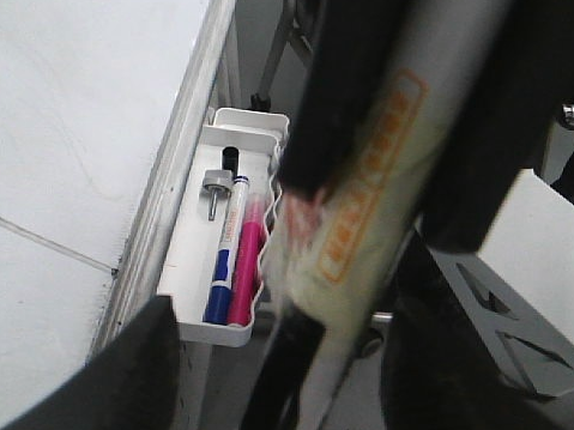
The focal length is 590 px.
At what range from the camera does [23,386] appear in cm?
22.7

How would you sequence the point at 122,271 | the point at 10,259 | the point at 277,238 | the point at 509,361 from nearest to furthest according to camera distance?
the point at 277,238, the point at 10,259, the point at 122,271, the point at 509,361

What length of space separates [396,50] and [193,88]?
0.287m

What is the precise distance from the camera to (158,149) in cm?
31.5

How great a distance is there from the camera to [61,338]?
242 millimetres

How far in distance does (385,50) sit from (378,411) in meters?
1.160

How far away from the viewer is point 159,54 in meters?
0.338

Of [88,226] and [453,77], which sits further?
[88,226]

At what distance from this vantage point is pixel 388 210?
87 millimetres

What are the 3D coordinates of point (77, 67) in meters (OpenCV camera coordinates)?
(-0.103, -0.073, 0.287)

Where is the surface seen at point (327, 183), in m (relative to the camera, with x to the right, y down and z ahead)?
(0.006, -0.005, 0.089)

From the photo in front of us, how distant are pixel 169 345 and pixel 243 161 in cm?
44.3

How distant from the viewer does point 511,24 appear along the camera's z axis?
0.077 m

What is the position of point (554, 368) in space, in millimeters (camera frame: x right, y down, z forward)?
(207, 118, 474)

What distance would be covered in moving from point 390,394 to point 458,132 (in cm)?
5.1

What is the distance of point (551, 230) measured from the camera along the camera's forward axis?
0.448 meters

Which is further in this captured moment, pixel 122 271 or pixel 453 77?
pixel 122 271

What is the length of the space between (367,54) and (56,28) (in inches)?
9.88

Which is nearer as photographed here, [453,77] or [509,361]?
[453,77]

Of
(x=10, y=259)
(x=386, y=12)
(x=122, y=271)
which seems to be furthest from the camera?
(x=122, y=271)

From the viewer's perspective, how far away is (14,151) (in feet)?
0.820

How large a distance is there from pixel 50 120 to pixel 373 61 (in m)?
0.225

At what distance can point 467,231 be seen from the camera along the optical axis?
3.37 inches
